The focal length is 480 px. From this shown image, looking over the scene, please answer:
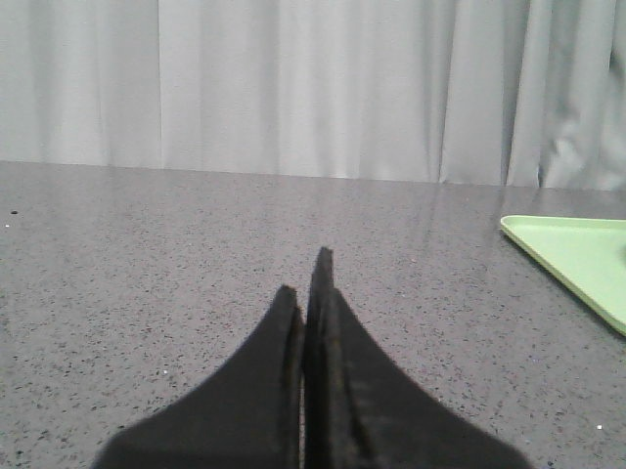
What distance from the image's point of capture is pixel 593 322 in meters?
0.356

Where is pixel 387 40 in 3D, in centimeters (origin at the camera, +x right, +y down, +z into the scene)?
(11.0, -25.7, 71.9)

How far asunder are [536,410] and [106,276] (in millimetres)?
318

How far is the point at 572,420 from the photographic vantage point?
253 mm

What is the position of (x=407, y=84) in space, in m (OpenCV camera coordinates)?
(0.144, -0.197, 0.740)

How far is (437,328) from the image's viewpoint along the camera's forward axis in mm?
335

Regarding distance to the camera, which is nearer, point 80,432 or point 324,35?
point 80,432

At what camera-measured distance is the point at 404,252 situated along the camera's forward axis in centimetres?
47.2

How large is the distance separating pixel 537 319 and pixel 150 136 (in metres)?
0.604

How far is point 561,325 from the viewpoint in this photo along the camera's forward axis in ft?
1.144

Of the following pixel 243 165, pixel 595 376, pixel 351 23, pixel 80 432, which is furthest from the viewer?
pixel 243 165

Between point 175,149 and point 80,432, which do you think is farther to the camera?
point 175,149

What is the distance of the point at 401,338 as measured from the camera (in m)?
0.320

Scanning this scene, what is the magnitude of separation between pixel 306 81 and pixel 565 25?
15.75 inches

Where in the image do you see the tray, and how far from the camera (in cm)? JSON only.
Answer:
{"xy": [578, 257], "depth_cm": 48.1}

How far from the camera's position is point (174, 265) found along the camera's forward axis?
16.27 inches

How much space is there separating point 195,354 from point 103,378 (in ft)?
0.167

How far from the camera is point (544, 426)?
24.7cm
